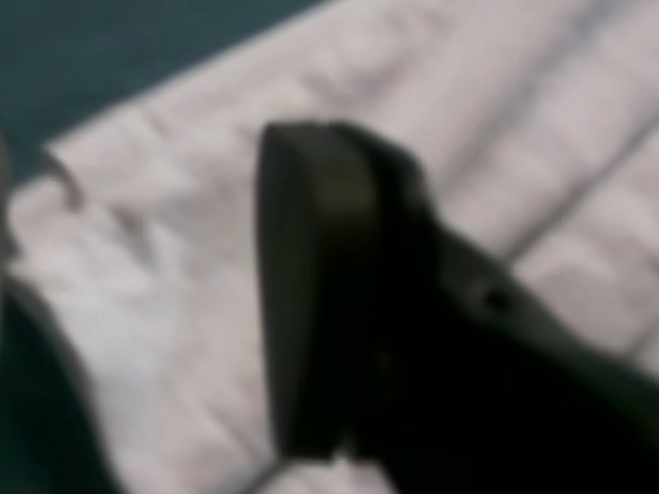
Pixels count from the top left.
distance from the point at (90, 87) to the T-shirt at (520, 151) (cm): 13.8
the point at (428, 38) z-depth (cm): 26.7
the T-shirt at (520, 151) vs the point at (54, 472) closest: point at (54, 472)
